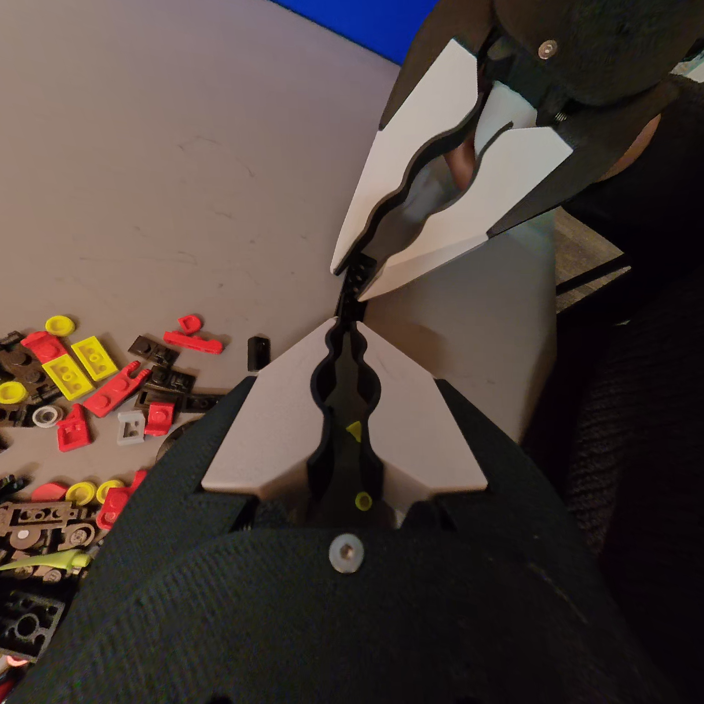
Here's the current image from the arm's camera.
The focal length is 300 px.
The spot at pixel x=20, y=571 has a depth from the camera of 9.1 cm.
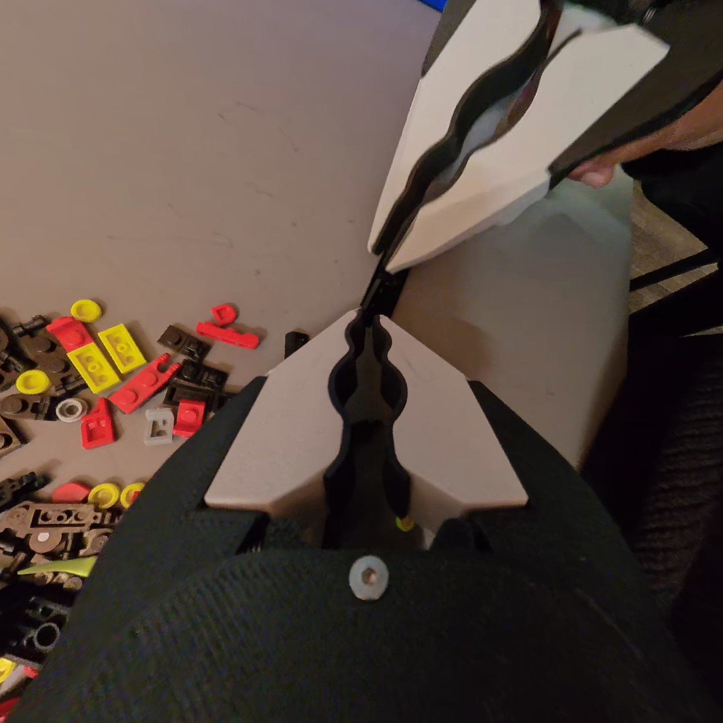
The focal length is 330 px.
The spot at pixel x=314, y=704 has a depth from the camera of 4.1 cm.
